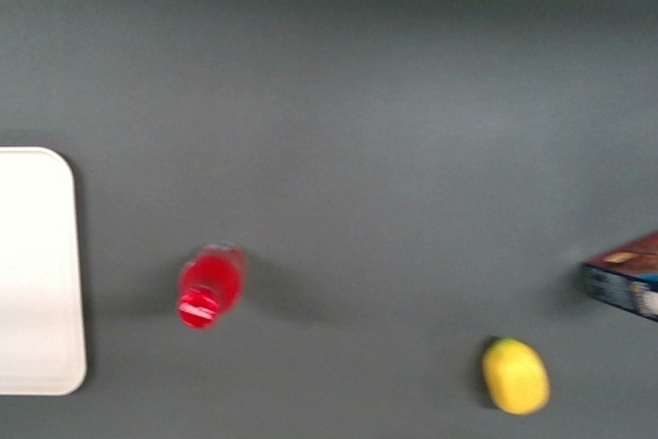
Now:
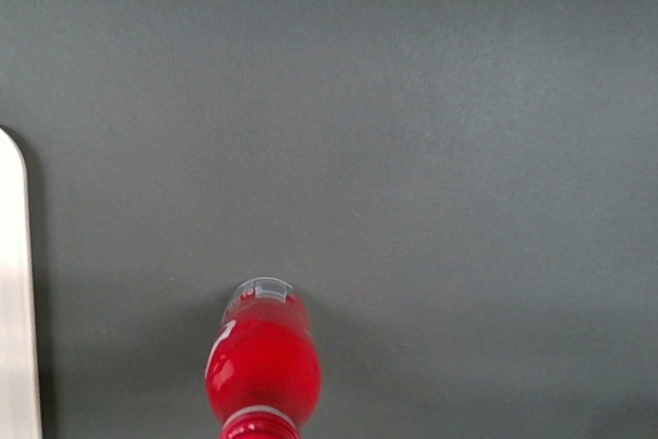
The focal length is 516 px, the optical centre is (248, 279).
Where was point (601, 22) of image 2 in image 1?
[412, 80]
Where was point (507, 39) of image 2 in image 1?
[357, 92]
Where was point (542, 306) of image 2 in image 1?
[391, 253]
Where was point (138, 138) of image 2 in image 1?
[139, 157]
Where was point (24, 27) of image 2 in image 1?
[70, 94]
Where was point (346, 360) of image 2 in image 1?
[271, 291]
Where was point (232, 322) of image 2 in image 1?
[192, 259]
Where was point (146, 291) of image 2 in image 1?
[146, 250]
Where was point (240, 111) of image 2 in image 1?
[200, 139]
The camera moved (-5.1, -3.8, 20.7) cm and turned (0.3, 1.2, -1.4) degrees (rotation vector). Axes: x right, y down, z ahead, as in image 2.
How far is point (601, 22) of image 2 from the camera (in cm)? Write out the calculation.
Same point in image 1: (412, 80)
Lens distortion: small
Corrected for the turn = (412, 80) rotated by (-0.3, -1.2, 1.4) degrees = (405, 88)
Disparity in x = 405 - 601 = -196 px
Pixels from centre = 405 - 248 = 157 px
Depth = (focal length * move right - pixels from centre * move ahead) / disparity = (516 * (-5.1) - 157 * 20.7) / (-196) = (-2631.6 - 3249.9) / (-196) = -5881.5 / (-196) = 30.0 cm
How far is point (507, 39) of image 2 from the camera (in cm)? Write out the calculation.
Same point in image 1: (357, 92)
Lens distortion: small
Corrected for the turn = (357, 92) rotated by (-0.3, -1.2, 1.4) degrees = (350, 98)
Disparity in x = 350 - 507 = -157 px
Pixels from centre = 350 - 248 = 102 px
Depth = (focal length * move right - pixels from centre * move ahead) / disparity = (516 * (-5.1) - 102 * 20.7) / (-157) = (-2631.6 - 2111.4) / (-157) = -4743 / (-157) = 30.2 cm
